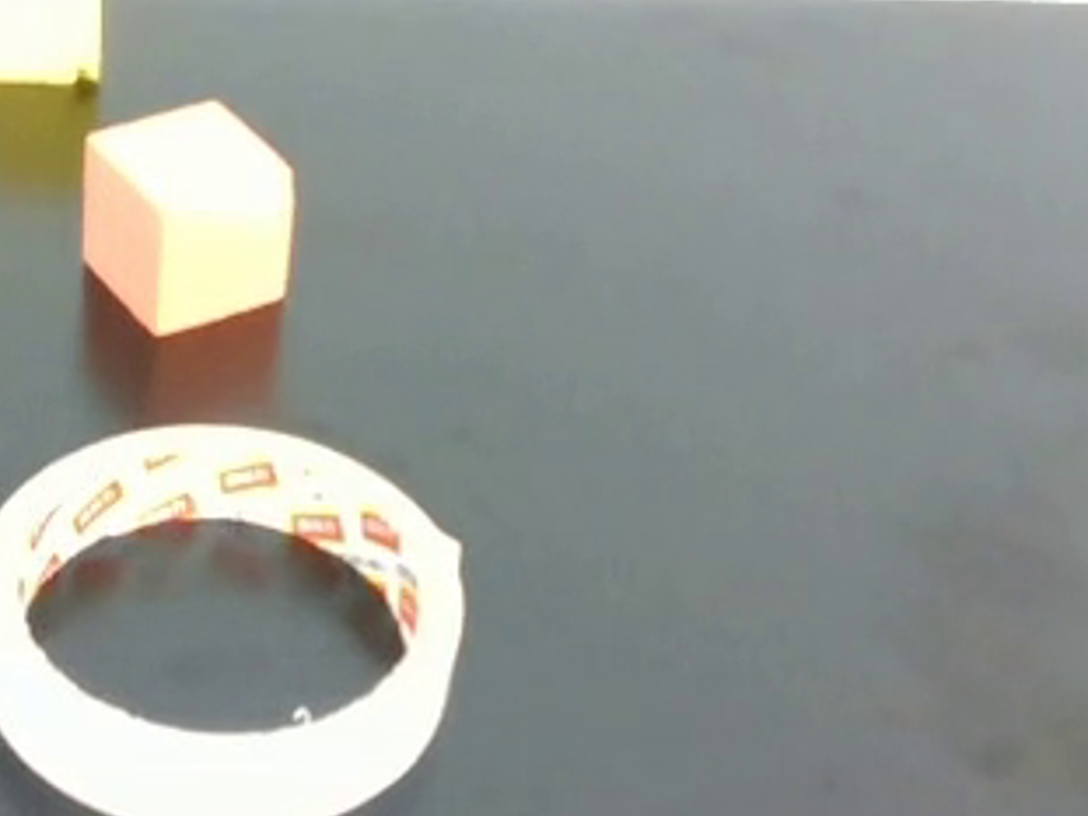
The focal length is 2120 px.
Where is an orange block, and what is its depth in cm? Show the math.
Pixel: (190, 201)
Endpoints: (188, 106), (188, 327)
Apparent span = 327 - 106 = 221 px
Real span ≈ 5.2 cm
Depth = focal length · real span / apparent span = 2120 · 5.2 / 221 = 49.9 cm
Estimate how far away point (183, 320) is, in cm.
48.9
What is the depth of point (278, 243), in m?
0.489
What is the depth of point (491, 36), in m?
0.605
